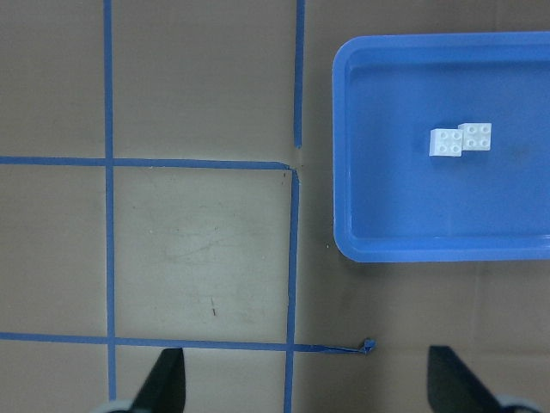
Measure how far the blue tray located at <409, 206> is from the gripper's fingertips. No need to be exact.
38 cm, roughly.
